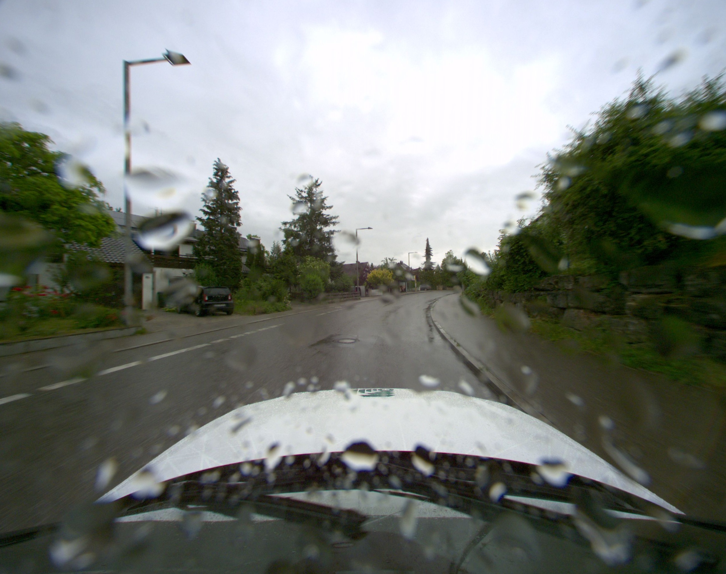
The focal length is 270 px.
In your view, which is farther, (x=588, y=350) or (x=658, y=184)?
(x=588, y=350)

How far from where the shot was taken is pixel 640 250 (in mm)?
5315

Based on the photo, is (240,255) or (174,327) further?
(240,255)

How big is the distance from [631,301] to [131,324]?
12365 mm

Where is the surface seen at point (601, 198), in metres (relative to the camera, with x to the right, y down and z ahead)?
(4.46, -1.64, 5.19)

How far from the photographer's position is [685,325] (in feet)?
13.4

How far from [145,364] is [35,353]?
2931 millimetres

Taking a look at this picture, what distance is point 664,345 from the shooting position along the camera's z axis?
13.6ft

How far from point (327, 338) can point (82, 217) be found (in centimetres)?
970

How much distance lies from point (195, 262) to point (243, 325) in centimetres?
1250

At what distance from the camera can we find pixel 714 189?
4.54 meters

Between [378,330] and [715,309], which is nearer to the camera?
[715,309]

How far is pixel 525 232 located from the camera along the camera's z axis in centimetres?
905

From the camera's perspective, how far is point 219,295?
1307 cm

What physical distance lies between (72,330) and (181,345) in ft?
9.38

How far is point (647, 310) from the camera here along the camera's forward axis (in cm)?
457

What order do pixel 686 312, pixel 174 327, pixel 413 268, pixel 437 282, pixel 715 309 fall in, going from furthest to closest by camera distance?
pixel 437 282 > pixel 413 268 > pixel 174 327 > pixel 686 312 > pixel 715 309

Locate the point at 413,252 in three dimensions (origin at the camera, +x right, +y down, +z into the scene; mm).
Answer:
(9439, -6751, 56599)

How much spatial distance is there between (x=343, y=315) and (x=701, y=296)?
12094 millimetres

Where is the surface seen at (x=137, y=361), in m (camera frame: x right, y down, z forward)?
(-4.67, 1.52, 5.51)

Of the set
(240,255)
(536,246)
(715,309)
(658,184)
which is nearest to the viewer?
(715,309)

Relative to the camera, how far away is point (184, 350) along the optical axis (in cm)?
647

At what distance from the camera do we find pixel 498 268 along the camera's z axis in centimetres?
1187
